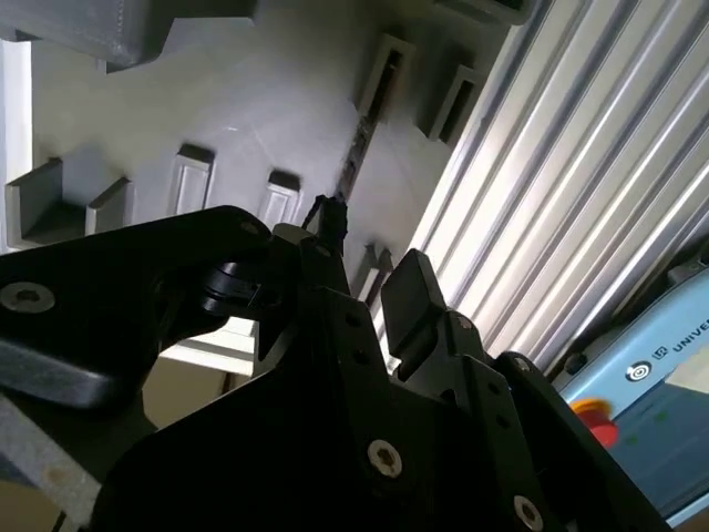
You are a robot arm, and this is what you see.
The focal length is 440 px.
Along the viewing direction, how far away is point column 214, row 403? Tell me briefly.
Somewhere near 69 millimeters.
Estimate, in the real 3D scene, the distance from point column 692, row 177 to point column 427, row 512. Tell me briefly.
292 millimeters
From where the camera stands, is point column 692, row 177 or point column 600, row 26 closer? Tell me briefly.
Looks like point column 600, row 26.
